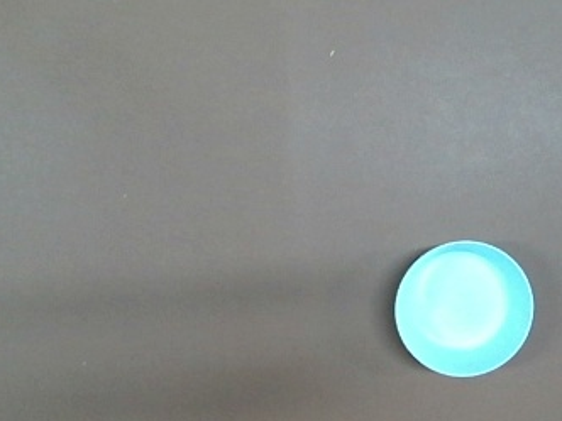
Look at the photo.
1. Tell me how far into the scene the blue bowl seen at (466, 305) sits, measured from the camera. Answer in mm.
605 mm
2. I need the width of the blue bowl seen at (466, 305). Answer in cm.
12.4 cm
